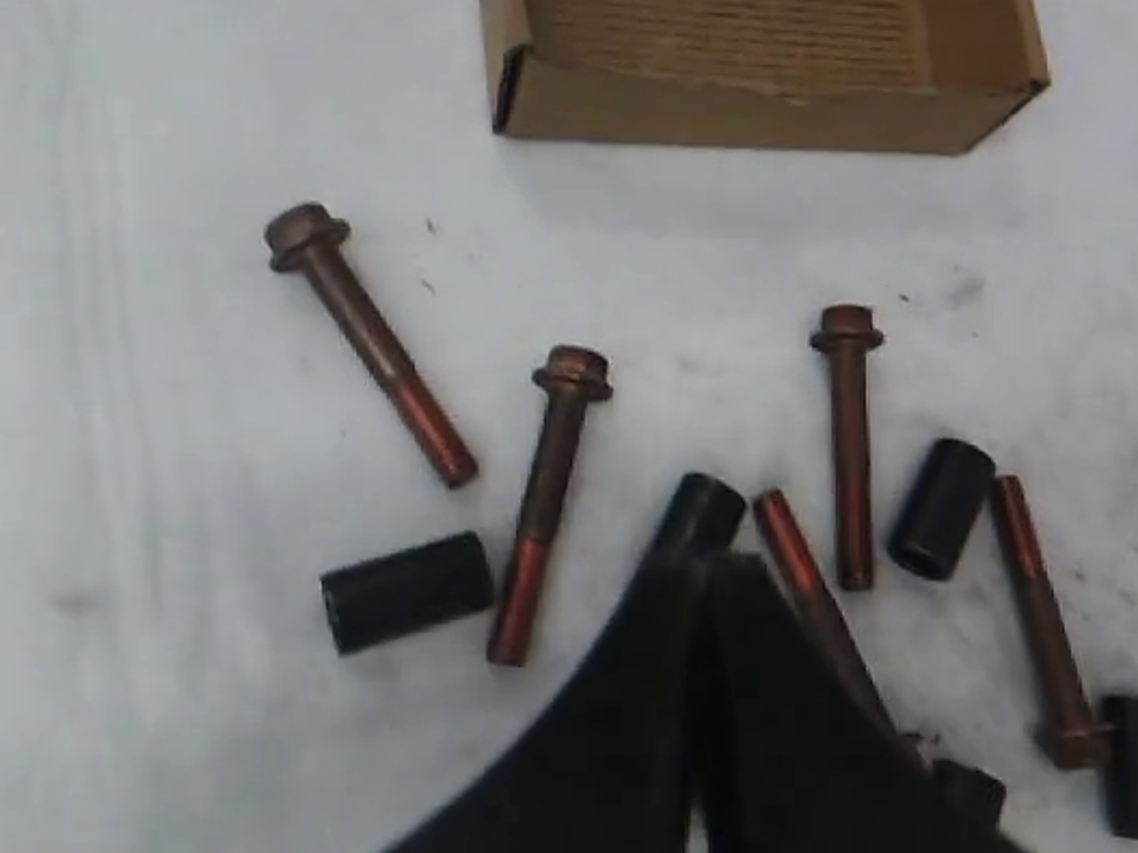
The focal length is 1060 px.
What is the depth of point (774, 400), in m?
0.282
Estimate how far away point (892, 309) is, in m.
0.302
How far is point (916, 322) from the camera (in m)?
0.303
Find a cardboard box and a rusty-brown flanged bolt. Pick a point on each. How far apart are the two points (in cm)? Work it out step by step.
Cardboard box: pixel (817, 11), depth ≈ 32.9 cm
Rusty-brown flanged bolt: pixel (573, 378), depth ≈ 25.6 cm
Offset in the image plane ≈ 12.9 cm
Depth offset = 32.9 − 25.6 = 7.3 cm
Straight-line distance = √(offset in the image plane² + depth offset²) = √(12.9² + 7.3²) = 14.8 cm
